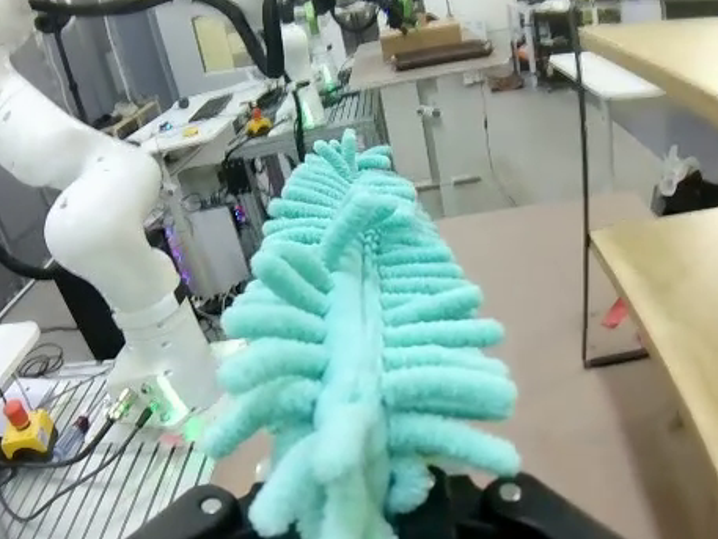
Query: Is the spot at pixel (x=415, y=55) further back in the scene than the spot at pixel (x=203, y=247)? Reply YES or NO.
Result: NO
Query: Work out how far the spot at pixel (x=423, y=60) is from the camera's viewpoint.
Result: 80.9 inches
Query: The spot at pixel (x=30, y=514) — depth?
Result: 27.1 inches
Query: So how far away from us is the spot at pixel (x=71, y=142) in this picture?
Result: 26.7 inches
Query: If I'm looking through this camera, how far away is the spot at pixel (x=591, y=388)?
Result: 21.0 inches
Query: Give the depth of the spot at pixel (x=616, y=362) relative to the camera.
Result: 21.9 inches
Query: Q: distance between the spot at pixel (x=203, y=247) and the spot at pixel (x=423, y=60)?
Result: 49.4 inches
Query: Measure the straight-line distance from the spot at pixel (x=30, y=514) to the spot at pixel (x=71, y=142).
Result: 21.6 inches
